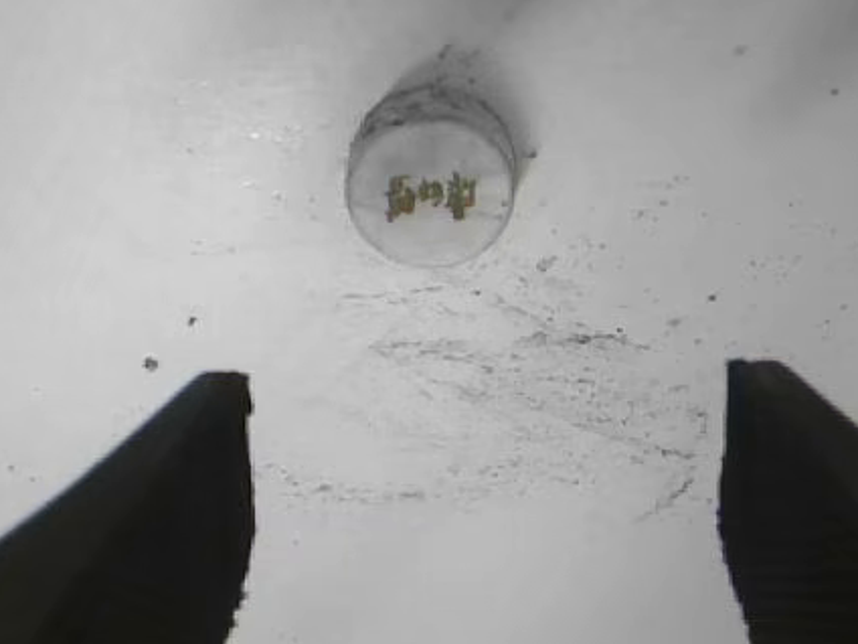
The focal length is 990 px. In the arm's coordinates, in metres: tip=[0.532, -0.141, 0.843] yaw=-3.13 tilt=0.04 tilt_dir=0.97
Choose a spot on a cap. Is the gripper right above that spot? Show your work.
Cap: pixel (432, 179)
Spot straight below the gripper: (494, 237)
Gap right in the picture ≈ -0.011 m
Gap up in the picture ≈ 0.011 m
Picture right, in the arm's axes = (cos(yaw), sin(yaw)) = (cos(-3.13), sin(-3.13)) = (-1.000, -0.012)
Picture up, in the arm's axes = (-sin(yaw), cos(yaw)) = (0.012, -1.000)
Move = gap right × picture right + gap up × picture up = -0.011 × (-1.000, -0.012) + 0.011 × (0.012, -1.000) = (0.011, -0.011) m
Target = tip + move = (0.532, -0.141) + (0.011, -0.011) = (0.543, -0.152) m
Length of the move = √(0.011² + (-0.011)²) = 0.016 m
Lined up (within 0.02 m)? 0.016 < 0.02, so yes
